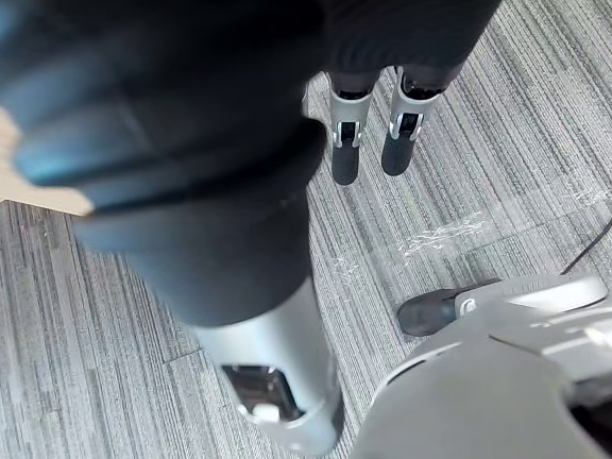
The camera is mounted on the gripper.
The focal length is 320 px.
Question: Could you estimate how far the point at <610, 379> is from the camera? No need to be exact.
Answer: Around 11 cm.

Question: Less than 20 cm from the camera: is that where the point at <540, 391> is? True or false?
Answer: True.

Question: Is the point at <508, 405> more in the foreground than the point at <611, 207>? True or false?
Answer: True.

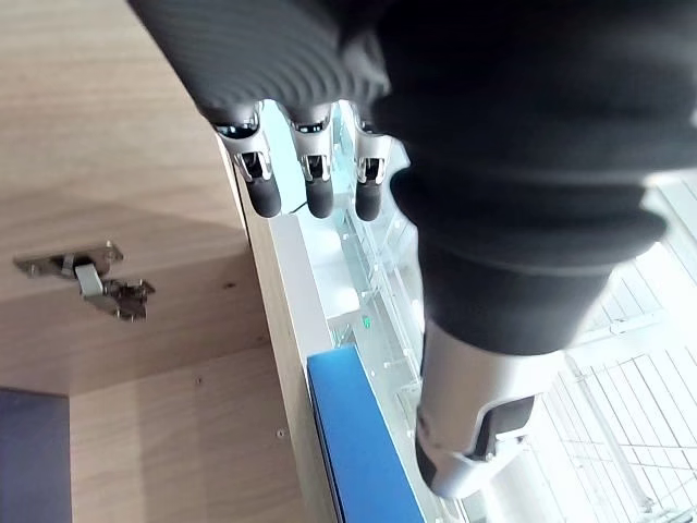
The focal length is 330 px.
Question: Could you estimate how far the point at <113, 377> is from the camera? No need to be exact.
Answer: Around 40 cm.

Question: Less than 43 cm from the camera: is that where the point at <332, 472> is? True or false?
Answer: True.

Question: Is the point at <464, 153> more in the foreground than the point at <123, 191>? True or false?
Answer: True.

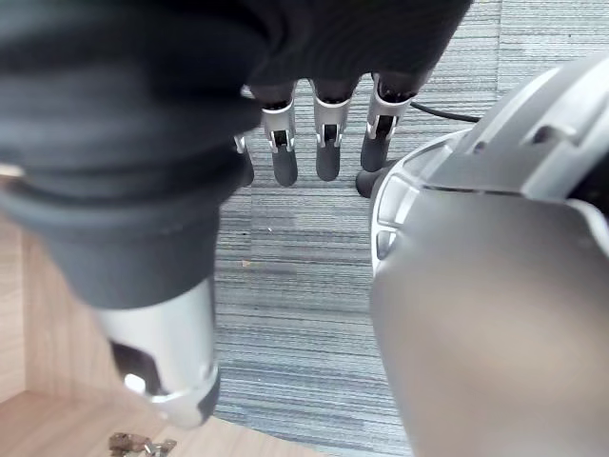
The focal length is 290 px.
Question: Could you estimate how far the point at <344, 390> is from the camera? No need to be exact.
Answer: Around 58 cm.

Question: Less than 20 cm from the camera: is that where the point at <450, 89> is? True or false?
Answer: False.

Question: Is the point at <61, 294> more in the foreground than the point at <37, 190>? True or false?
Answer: False.

